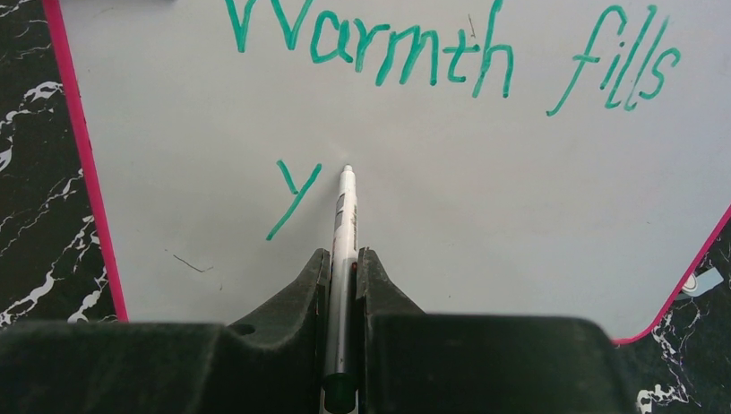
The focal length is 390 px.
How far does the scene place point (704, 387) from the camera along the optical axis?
362 millimetres

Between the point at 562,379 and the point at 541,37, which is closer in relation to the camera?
the point at 562,379

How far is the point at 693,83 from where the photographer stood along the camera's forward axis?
0.23 m

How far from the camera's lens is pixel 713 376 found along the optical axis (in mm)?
369

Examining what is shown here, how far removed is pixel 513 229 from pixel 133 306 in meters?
0.24

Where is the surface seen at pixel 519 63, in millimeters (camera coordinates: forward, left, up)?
(202, -80, 75)

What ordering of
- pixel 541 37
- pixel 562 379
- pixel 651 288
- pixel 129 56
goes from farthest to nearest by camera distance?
pixel 651 288 > pixel 541 37 > pixel 129 56 > pixel 562 379

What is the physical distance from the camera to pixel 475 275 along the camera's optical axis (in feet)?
0.88

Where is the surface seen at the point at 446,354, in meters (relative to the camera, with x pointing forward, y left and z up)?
(0.032, -0.007, -0.012)

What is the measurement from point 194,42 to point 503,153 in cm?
17.0

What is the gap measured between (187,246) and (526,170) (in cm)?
20.3

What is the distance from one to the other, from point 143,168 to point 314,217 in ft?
0.30

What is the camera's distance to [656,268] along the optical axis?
0.30 m

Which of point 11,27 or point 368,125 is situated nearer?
point 368,125

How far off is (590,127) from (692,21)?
7.1 centimetres

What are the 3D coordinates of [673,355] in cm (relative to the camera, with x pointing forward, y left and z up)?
(36.9, -29.8, -14.4)

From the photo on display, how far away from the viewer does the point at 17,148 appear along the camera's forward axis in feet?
1.04

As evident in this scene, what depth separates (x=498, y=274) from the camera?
27.0cm

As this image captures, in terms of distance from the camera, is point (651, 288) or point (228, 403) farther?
point (651, 288)

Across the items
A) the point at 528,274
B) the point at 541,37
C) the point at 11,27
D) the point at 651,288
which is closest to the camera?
the point at 541,37

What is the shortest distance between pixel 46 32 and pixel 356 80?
0.36 m

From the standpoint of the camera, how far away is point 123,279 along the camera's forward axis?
0.22 metres

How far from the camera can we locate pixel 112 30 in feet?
0.54
